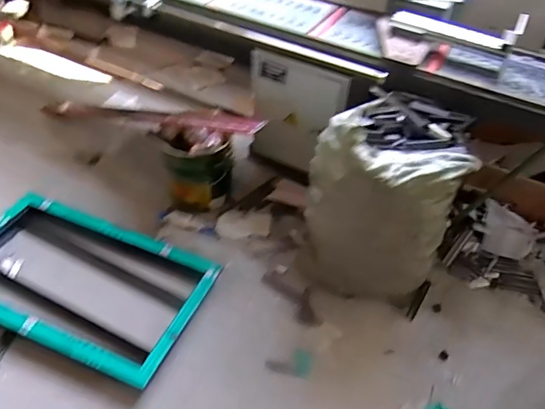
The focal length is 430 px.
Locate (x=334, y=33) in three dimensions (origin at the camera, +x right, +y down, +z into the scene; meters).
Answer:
(0.236, -0.652, 1.625)

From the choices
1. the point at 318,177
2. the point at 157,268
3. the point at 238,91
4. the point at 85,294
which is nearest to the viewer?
the point at 318,177

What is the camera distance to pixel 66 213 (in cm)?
177.9

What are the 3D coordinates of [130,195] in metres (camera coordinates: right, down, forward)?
(-0.624, -0.042, 1.946)

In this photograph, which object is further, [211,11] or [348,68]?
[211,11]

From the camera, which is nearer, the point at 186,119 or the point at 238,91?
the point at 186,119

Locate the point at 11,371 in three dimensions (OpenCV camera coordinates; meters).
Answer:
(-0.801, 0.515, 1.386)

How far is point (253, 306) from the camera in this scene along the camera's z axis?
1.577 meters

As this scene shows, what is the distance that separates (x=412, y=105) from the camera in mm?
1299

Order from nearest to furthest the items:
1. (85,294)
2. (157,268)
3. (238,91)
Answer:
1. (85,294)
2. (157,268)
3. (238,91)

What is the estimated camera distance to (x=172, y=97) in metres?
2.473

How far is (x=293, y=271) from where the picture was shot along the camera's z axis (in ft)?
5.424

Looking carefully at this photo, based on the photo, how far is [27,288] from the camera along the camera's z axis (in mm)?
1583

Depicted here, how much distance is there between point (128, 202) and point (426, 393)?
1401 mm

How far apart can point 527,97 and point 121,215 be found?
63.74 inches

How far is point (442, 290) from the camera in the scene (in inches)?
65.19

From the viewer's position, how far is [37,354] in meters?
1.414

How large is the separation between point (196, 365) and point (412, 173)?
918 millimetres

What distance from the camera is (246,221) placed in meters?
1.859

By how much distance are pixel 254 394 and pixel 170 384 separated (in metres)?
0.268

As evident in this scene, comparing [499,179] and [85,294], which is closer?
[85,294]

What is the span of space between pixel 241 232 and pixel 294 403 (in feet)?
2.318

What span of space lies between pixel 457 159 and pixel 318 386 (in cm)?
85.5
